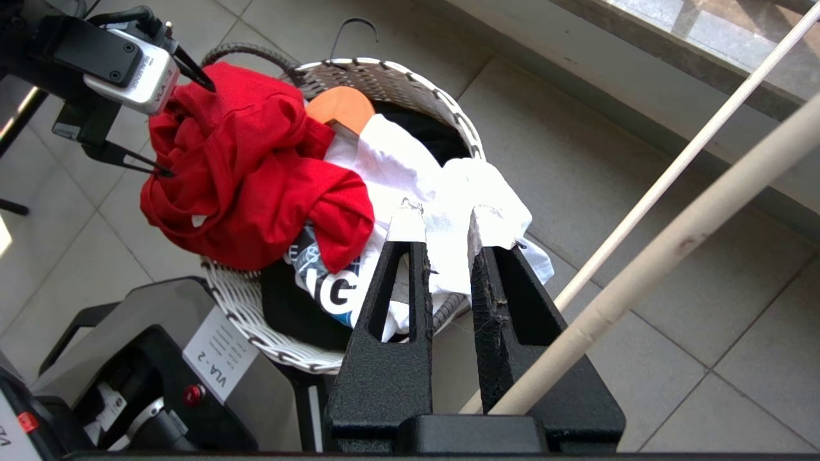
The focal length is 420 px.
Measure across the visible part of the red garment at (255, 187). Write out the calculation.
True size ~ 20.9 cm
Endpoints: (226, 265), (294, 87)
Size in the image = sqrt((294 - 226)**2 + (265 - 87)**2) = 191 px
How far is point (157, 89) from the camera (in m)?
0.307
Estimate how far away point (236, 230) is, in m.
0.422
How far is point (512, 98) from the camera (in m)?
0.752
